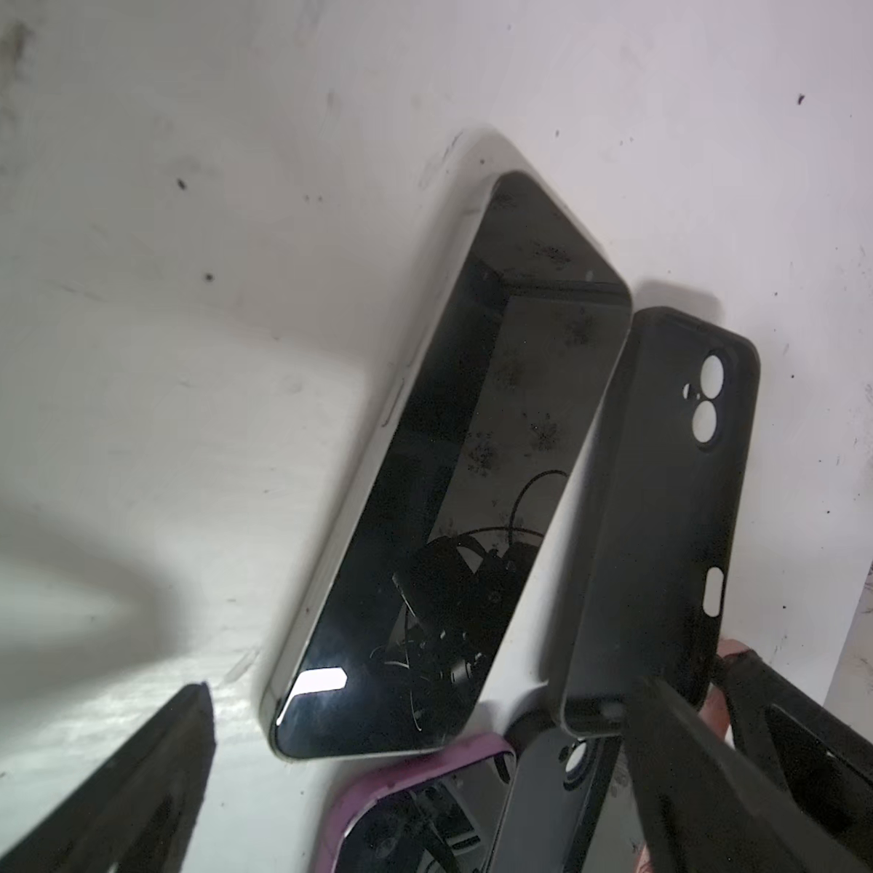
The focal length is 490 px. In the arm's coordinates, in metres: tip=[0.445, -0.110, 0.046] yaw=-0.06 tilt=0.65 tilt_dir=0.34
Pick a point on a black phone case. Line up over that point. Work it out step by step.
Black phone case: pixel (654, 535)
Where the gripper would land: (336, 620)
Offset right in the image: about 0.137 m
Offset up in the image: about -0.013 m (measured in the arm's xy plane; from this camera angle, the point appears above the landing spot)
Image right, in the arm's axes = (cos(yaw), sin(yaw)) = (cos(-0.06), sin(-0.06)) = (0.998, -0.060)
Image up, in the arm's axes = (-sin(yaw), cos(yaw)) = (0.060, 0.998)
Move = offset right * image right + offset up * image up = 0.137 * (0.998, -0.060) + (-0.013) * (0.060, 0.998) = (0.136, -0.021) m
Goal = tip + move = (0.445, -0.110) + (0.136, -0.021) = (0.581, -0.131) m
Distance to move = sqrt(0.136^2 + (-0.021)^2) = 0.138 m
Already lined up (within 0.02 m)? 0.138 >= 0.02, so no
